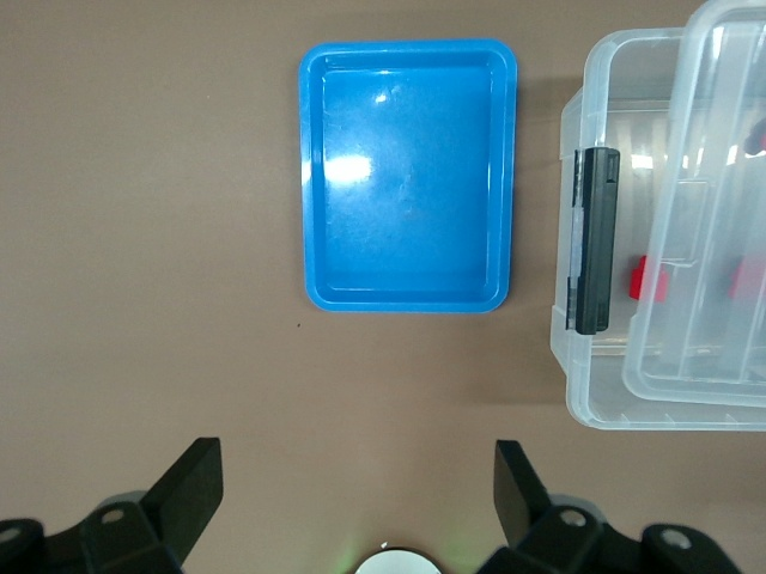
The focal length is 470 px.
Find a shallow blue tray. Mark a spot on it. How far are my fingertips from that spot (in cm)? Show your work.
Where the fingertips would meet: at (357, 467), depth ≈ 16.4 cm
Shallow blue tray: at (408, 122), depth ≈ 59.2 cm
Forward = object depth - fingertip depth = 59.2 - 16.4 = 42.8 cm
Right of the fingertips ≈ 3.8 cm
Down from the fingertips ≈ -27.9 cm
Distance = sqrt(forward^2 + right^2 + down^2) = sqrt(42.8^2 + 3.8^2 + (-27.9)^2) = 51.2 cm
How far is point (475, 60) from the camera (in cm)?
56.3
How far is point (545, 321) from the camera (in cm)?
63.0
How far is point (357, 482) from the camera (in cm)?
68.8
